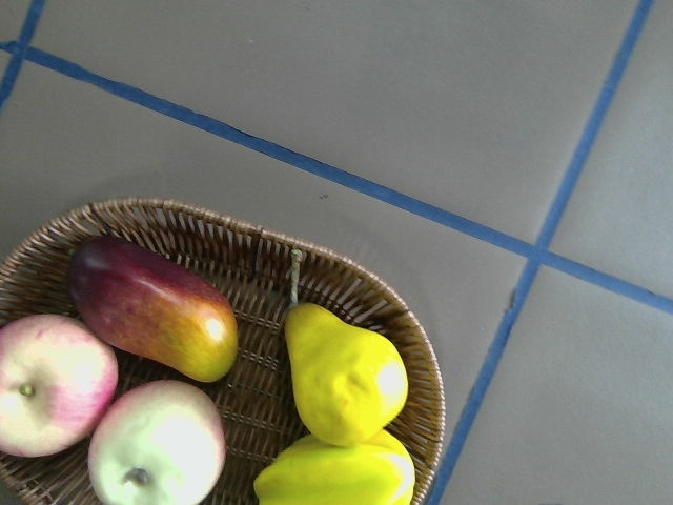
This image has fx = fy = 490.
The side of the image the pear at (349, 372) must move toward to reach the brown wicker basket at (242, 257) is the left.
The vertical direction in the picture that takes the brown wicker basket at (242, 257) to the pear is down.
